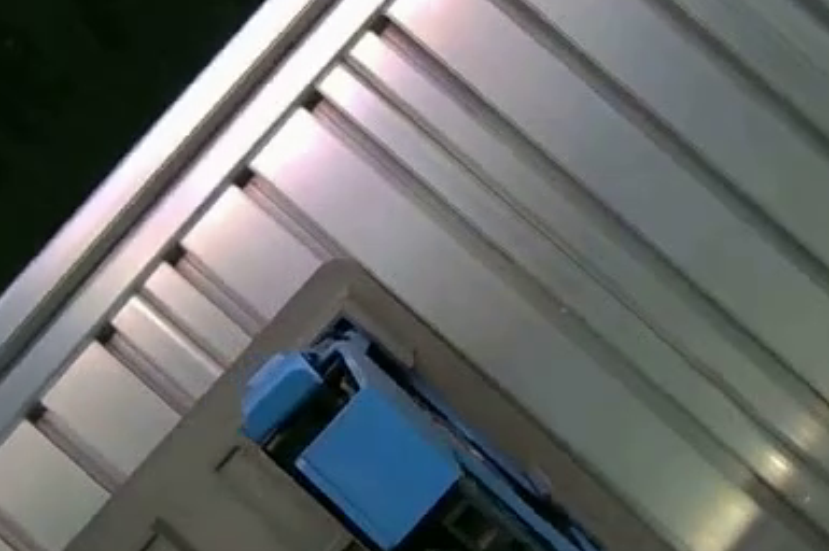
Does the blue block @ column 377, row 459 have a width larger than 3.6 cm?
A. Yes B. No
B

